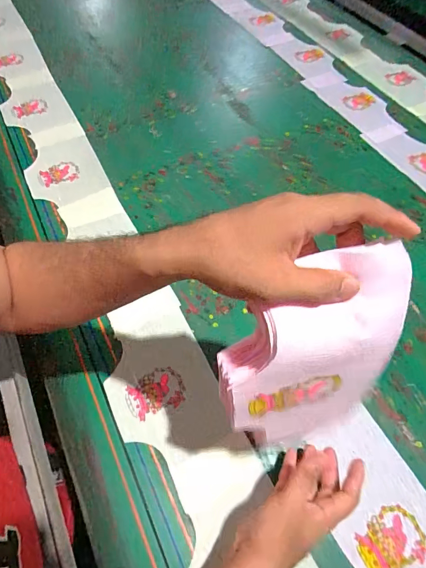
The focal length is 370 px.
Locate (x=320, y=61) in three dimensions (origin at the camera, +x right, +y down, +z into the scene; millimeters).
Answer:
(297, -618, 1002)

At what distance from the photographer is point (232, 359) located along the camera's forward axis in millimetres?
329

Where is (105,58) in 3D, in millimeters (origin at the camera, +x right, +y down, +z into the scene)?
(-287, -606, 934)

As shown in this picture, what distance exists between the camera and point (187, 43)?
3.722 ft

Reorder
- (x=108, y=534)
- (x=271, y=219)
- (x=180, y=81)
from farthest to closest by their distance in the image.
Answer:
1. (x=180, y=81)
2. (x=108, y=534)
3. (x=271, y=219)

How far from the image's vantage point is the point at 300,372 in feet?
1.014

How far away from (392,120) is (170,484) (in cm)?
91.0

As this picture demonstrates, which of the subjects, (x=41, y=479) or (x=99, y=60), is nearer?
(x=41, y=479)

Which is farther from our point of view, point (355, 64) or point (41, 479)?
point (355, 64)

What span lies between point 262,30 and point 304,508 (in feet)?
4.162

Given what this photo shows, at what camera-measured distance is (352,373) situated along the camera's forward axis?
0.343 metres

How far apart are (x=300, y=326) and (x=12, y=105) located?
938 mm

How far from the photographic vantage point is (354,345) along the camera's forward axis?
0.294 metres

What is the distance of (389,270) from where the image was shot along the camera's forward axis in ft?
0.883

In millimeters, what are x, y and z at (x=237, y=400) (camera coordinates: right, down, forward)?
(20, 98, 328)

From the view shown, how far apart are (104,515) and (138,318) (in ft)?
0.867

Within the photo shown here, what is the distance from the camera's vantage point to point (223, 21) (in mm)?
1084

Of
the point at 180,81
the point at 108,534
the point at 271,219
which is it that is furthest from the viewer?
the point at 180,81

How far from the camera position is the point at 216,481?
1.648ft

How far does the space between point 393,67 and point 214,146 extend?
1.965ft

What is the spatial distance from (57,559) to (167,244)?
426mm

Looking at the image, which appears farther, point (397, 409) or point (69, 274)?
point (397, 409)

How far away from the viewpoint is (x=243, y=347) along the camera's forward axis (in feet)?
1.061
